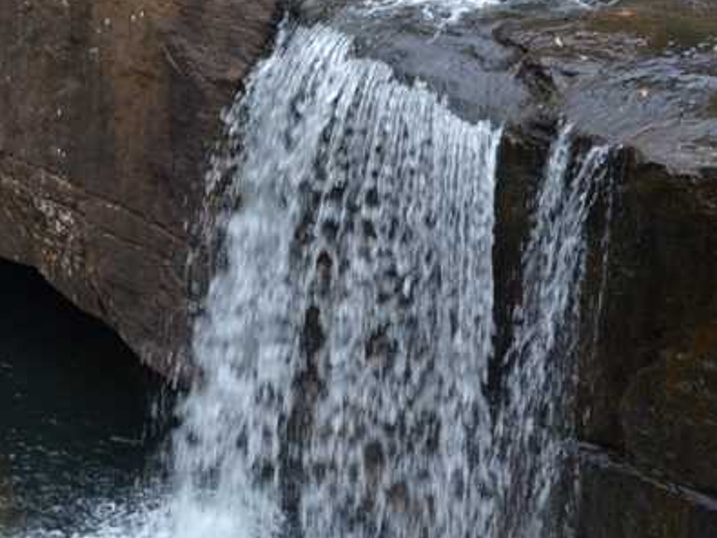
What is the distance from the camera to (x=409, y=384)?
6.29m

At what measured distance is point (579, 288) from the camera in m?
5.61

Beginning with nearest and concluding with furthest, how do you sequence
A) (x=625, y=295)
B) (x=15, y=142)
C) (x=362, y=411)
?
1. (x=625, y=295)
2. (x=362, y=411)
3. (x=15, y=142)

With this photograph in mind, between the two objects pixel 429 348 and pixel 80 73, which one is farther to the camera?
pixel 80 73

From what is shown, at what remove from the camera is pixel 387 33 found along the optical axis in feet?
21.3

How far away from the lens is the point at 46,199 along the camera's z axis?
7.84 meters

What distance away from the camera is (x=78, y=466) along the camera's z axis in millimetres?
7309

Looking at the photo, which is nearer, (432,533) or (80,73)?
(432,533)

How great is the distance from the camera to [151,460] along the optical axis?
7.34 m

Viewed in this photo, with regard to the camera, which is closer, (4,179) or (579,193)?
(579,193)

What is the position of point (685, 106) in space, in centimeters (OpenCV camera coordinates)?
(103, -51, 560)

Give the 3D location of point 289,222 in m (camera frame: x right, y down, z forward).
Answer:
(-0.26, -0.17, 6.70)

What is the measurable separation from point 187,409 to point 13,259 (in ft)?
4.76

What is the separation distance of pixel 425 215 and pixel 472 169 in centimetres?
29

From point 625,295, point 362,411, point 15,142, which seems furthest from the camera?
point 15,142

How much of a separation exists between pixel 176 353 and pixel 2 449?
83 cm

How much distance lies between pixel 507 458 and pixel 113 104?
2.47 m

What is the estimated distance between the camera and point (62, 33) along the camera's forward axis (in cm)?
758

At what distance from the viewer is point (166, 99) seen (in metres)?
7.16

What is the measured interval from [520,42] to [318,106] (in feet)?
2.58

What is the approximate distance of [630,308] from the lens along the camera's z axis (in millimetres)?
5464

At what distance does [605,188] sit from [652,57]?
728mm

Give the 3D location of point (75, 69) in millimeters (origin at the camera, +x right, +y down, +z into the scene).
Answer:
(-1196, -839, 7549)
